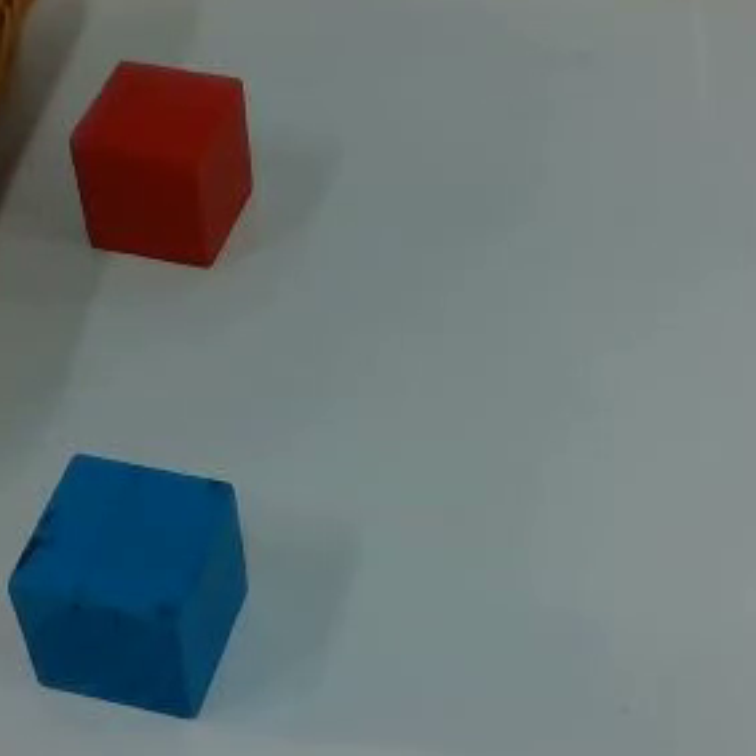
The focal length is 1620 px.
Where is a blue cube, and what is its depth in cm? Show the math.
Position in the image: (132, 578)
Opposite edges: (103, 699), (154, 470)
Apparent span = sqrt((154 - 103)^2 + (699 - 470)^2) = 235 px
Actual span ≈ 6.7 cm
Depth = focal length * actual span / apparent span = 1620 * 6.7 / 235 = 46.2 cm
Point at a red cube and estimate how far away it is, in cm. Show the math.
Position in the image: (161, 137)
Opposite edges: (145, 256), (176, 72)
Apparent span = sqrt((176 - 145)^2 + (256 - 72)^2) = 187 px
Actual span ≈ 6.5 cm
Depth = focal length * actual span / apparent span = 1620 * 6.5 / 187 = 56.3 cm
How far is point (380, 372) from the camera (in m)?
0.54
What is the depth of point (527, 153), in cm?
60.9
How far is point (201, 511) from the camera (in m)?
0.44
